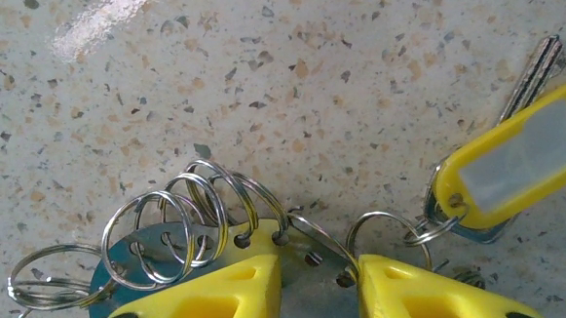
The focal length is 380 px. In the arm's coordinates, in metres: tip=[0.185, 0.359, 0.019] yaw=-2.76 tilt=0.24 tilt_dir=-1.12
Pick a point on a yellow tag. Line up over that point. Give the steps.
Yellow tag: pixel (555, 140)
Where the gripper would land: (319, 254)
Gap right in the picture ≈ 0.058 m
Gap up in the picture ≈ 0.031 m
Picture right, in the arm's axes = (cos(yaw), sin(yaw)) = (cos(-2.76), sin(-2.76)) = (-0.928, -0.372)
Picture up, in the arm's axes = (-sin(yaw), cos(yaw)) = (0.372, -0.928)
Move = gap right × picture right + gap up × picture up = 0.058 × (-0.928, -0.372) + 0.031 × (0.372, -0.928) = (-0.042, -0.050) m
New position = tip + move = (0.185, 0.359) + (-0.042, -0.050) = (0.143, 0.309) m
Length of the move = √((-0.042)² + (-0.050)²) = 0.065 m
Lined up before moving (within 0.02 m)? 0.065 ≥ 0.02, so no
